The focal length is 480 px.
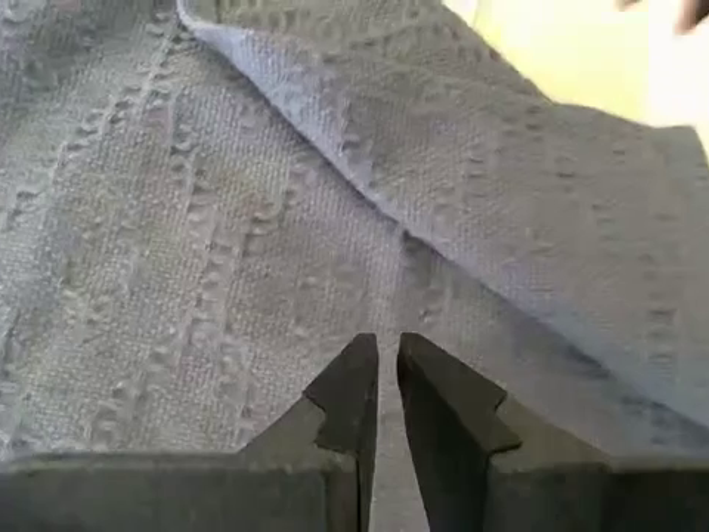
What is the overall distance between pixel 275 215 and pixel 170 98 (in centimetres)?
5.3

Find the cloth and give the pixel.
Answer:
(387, 348)

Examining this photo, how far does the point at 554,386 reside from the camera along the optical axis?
0.533 ft

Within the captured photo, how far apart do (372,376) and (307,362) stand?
0.07m

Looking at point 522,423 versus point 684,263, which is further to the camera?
point 684,263

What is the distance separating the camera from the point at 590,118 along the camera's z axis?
168 mm

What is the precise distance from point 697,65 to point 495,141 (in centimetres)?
10.7

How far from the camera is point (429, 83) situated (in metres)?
0.16

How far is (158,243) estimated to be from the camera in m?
0.15

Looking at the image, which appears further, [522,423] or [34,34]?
[34,34]

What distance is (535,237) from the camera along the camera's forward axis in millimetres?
156

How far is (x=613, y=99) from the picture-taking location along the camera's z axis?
0.19m

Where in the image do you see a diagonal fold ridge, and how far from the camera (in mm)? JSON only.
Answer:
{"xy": [489, 163], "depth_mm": 160}

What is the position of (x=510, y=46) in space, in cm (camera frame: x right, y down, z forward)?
(6.0, -8.4, 18.5)

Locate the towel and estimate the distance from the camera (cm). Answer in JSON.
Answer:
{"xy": [396, 288], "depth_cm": 16.1}

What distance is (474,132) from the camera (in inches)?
6.37

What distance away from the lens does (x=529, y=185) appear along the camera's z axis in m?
0.16

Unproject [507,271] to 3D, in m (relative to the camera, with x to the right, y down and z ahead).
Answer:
(0.049, 0.002, 0.155)
